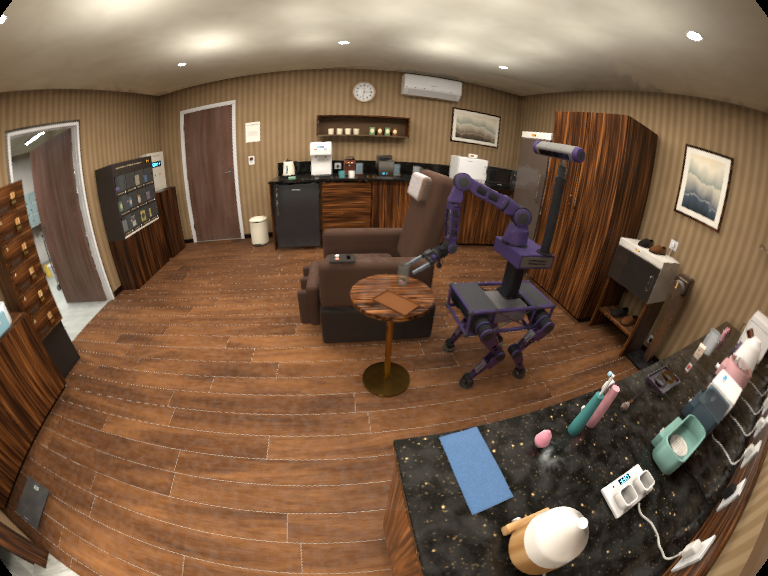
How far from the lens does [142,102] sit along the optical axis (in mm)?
2186

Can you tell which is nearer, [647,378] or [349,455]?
[647,378]

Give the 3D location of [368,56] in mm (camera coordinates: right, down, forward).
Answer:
(-173, -2581, 2419)

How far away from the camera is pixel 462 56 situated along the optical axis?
84.73 inches

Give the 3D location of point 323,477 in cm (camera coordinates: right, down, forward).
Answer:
(-28.4, 89.0, 110.5)

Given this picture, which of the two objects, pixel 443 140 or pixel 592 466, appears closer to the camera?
pixel 592 466

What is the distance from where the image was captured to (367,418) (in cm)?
143.7

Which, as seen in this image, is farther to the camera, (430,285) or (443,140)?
(443,140)

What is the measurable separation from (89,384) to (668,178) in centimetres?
500.8

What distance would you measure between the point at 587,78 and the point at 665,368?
2.79m

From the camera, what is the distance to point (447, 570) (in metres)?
0.31

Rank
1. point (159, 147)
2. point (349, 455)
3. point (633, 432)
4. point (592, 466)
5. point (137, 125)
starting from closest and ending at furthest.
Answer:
point (592, 466), point (633, 432), point (349, 455), point (137, 125), point (159, 147)

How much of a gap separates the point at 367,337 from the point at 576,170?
7.899ft

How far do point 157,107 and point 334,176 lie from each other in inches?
118.62

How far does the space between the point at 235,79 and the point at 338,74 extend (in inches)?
55.77

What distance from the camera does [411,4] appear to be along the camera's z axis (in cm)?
119.8

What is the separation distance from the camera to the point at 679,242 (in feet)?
4.71

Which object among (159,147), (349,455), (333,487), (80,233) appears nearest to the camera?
(333,487)

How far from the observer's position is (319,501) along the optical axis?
99.2 cm

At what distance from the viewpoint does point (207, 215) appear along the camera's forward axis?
140.72 inches

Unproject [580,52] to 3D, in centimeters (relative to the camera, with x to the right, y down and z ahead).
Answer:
(154.9, -185.6, 128.4)

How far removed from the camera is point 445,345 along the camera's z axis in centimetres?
197.2

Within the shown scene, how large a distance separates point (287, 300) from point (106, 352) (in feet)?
5.88
